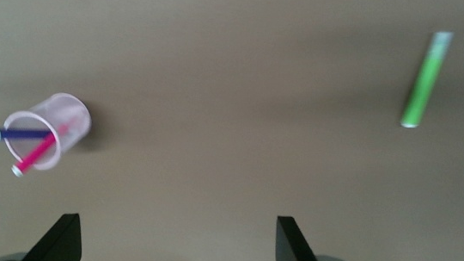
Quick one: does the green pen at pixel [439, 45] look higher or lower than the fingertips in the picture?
higher

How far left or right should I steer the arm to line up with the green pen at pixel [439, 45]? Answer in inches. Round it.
right: 12 in

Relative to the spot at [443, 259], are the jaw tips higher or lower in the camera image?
higher

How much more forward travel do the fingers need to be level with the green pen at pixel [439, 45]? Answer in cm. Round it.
27 cm

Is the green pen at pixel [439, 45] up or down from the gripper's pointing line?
up

